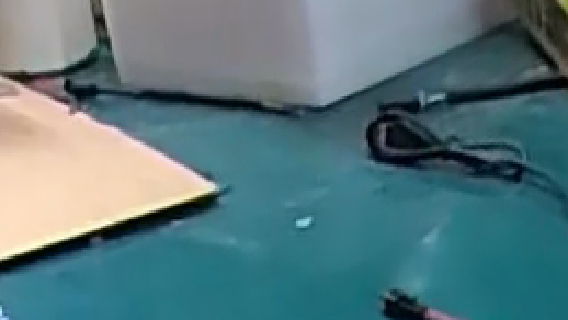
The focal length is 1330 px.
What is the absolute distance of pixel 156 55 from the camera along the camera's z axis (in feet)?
2.498

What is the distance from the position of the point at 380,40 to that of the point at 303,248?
200 mm

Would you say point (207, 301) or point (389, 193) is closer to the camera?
point (207, 301)

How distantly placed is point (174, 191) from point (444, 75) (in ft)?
0.648

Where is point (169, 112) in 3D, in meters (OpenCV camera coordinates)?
(-0.063, -0.026, 0.730)

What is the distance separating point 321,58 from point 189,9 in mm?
90

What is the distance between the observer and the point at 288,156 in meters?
0.643

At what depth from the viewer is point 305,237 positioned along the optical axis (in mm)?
553

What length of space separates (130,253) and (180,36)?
21.4cm

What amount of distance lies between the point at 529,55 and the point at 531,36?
0.018 metres

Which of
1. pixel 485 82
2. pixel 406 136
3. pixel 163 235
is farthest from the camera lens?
pixel 485 82

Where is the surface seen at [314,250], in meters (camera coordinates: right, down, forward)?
(0.013, 0.037, 0.545)

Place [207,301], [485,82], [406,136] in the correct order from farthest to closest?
[485,82], [406,136], [207,301]

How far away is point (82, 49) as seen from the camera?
91.3 centimetres

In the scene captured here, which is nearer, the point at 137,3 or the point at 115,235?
the point at 115,235

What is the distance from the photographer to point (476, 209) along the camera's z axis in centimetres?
57.0

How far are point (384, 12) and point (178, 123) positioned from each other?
0.411 feet

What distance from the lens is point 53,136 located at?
71.7 centimetres

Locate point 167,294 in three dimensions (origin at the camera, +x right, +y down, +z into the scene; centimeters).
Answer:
(-4.4, 5.1, 50.4)

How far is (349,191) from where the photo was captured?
598mm

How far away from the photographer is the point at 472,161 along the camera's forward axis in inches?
23.54

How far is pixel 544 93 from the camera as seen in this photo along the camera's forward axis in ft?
2.233
